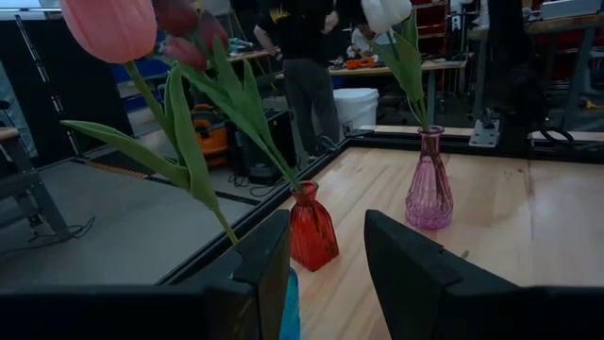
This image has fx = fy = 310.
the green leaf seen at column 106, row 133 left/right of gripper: left
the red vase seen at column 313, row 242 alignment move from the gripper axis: right by 0.2 centimeters; down by 16.6 centimeters
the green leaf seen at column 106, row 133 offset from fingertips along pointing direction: 6.7 centimeters
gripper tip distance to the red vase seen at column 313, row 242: 29.9 centimeters
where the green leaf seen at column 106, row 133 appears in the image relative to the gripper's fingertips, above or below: above
